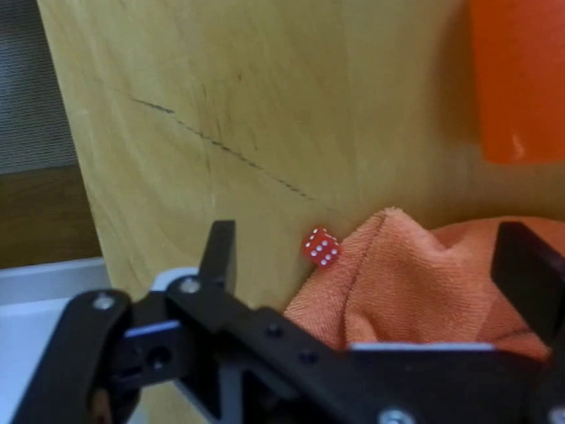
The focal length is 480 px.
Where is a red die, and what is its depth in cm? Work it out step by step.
Position in the image: (322, 249)
Opposite edges: (307, 236), (335, 259)
Size in the image = √((335 − 307)² + (259 − 236)²) = 36 px
Actual size ≈ 1.9 cm
Distance = focal length × actual size ÷ size in the image = 480 × 1.9 ÷ 36 = 25.3 cm
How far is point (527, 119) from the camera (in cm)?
19.9
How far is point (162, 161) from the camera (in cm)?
25.1
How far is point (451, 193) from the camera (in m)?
0.258
